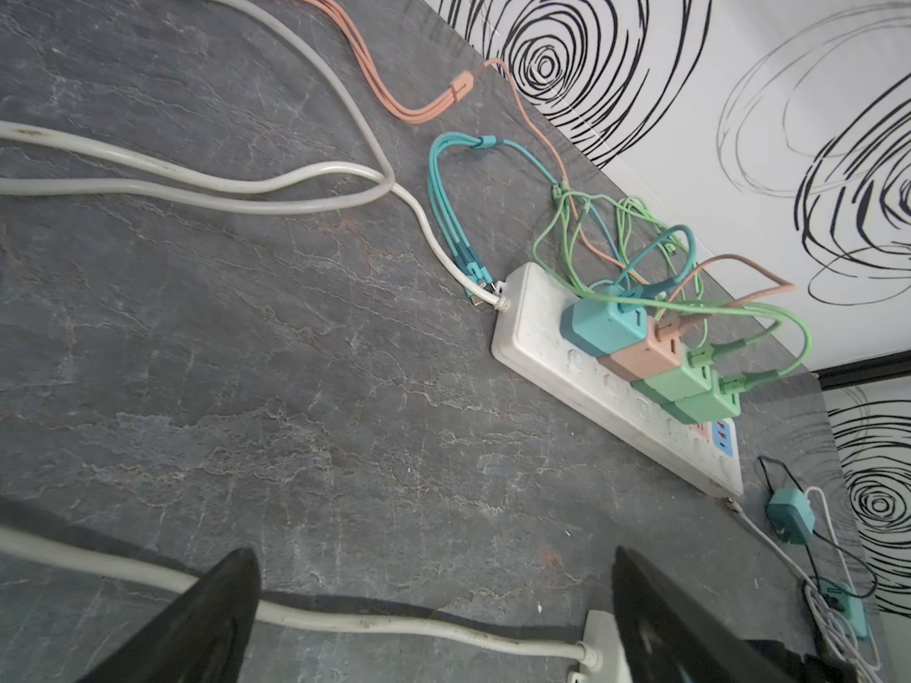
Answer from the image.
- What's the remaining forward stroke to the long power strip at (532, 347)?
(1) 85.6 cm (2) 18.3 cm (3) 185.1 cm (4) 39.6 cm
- (2) 18.3 cm
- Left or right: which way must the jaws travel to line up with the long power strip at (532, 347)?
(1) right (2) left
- (1) right
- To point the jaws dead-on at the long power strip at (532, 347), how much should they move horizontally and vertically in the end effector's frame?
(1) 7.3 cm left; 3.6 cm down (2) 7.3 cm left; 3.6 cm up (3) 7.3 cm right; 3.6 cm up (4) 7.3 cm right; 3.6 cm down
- (4) 7.3 cm right; 3.6 cm down
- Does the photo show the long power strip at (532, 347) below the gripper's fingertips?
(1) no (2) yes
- (1) no
